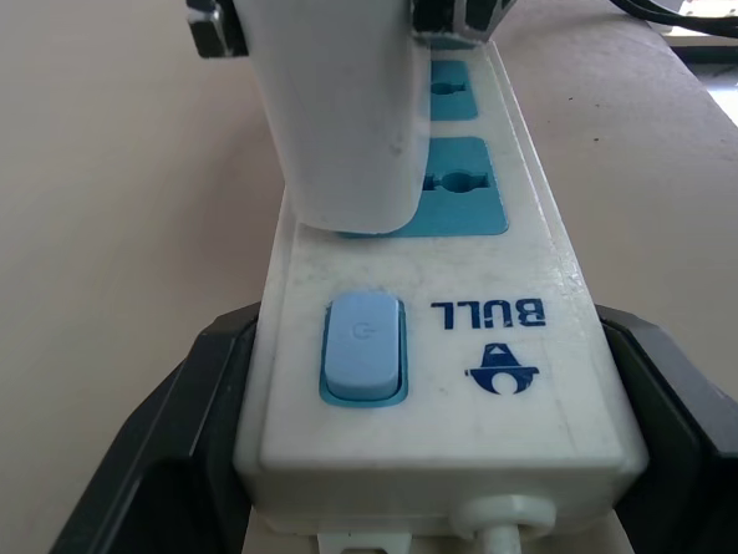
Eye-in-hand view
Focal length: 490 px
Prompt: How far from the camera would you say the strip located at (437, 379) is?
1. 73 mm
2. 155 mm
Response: 1

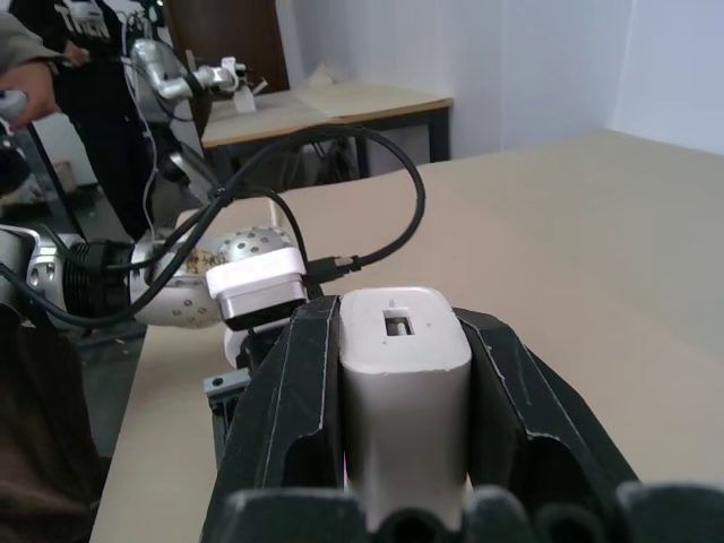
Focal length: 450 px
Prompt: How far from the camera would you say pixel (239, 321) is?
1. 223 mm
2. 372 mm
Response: 1

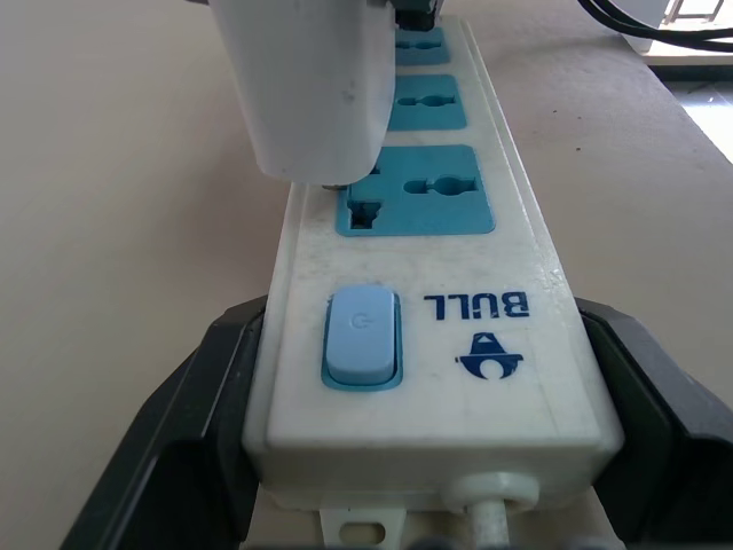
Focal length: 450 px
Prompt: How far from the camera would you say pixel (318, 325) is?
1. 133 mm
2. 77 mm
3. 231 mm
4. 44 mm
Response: 2

